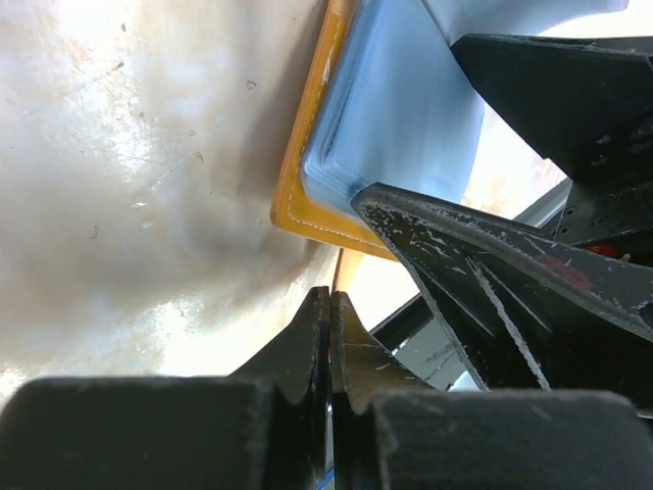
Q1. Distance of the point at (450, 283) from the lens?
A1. 13.5 cm

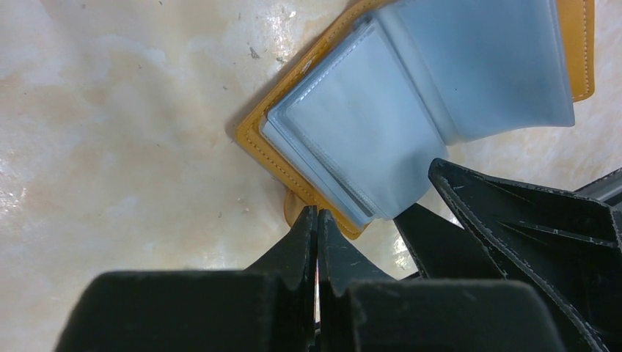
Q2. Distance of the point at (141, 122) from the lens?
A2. 12.0 cm

